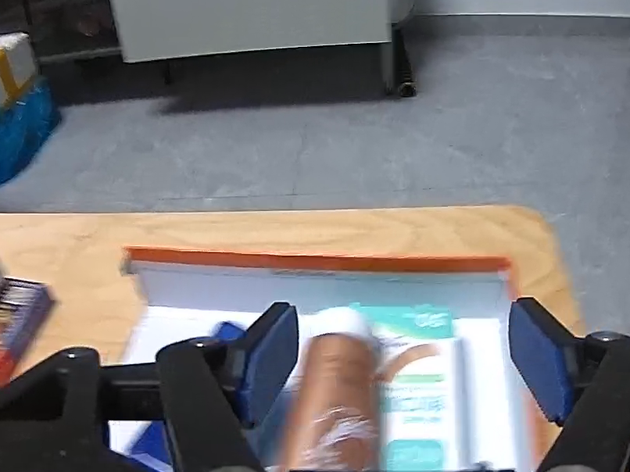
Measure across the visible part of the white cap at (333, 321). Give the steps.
Real size ≈ 2.7 cm
Endpoints: (313, 318), (370, 328)
Size in pixels = √((370 - 313)² + (328 - 318)²) = 58 px
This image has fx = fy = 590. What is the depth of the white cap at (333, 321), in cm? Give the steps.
Depth = focal length × real size / size in pixels = 590 × 2.7 / 58 = 27.5 cm
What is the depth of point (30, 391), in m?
0.071
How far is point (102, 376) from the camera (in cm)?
8.3
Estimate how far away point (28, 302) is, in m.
0.328
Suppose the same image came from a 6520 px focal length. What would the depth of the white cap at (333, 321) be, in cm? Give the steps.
Depth = focal length × real size / size in pixels = 6520 × 2.7 / 58 = 303.5 cm
